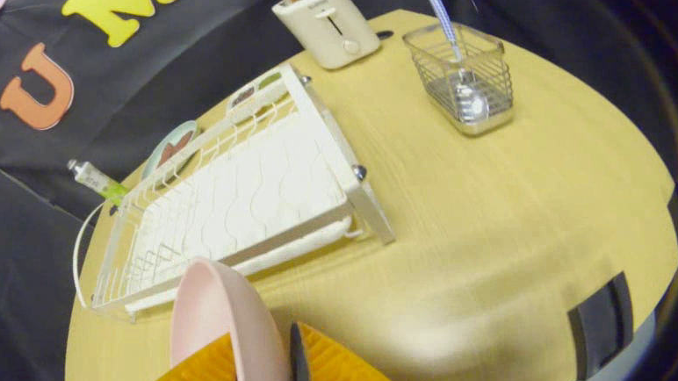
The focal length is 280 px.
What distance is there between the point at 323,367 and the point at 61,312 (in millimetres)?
967

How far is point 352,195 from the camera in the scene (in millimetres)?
190

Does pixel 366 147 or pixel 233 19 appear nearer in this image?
pixel 366 147

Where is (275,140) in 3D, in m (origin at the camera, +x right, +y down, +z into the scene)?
(-0.094, -0.090, 0.420)

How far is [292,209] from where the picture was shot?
32.0cm

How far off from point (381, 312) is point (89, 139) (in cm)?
100.1

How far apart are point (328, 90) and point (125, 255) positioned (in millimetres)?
544

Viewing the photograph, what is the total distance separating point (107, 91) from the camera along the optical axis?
58.0 centimetres

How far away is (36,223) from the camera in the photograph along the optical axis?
0.55 m

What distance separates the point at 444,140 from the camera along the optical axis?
30.0cm

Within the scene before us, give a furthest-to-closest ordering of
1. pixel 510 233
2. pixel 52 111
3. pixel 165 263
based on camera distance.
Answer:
pixel 52 111, pixel 165 263, pixel 510 233

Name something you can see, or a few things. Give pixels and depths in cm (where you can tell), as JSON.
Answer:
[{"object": "pale wooden table", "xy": [494, 227], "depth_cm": 22.2}, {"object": "wire basket", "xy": [465, 82]}, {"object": "pink plate", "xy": [263, 374], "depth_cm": 8.1}, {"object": "toaster", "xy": [328, 25], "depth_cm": 39.3}, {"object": "white dish rack", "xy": [239, 201], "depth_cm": 36.6}]

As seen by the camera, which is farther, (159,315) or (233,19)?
(233,19)

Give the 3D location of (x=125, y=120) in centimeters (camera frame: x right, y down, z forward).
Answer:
(-64.1, -27.6, 67.1)

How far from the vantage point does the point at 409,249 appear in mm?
243

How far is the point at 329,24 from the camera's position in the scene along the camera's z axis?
39.0cm

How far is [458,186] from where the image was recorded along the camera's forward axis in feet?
0.85

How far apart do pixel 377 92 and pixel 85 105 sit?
840 millimetres
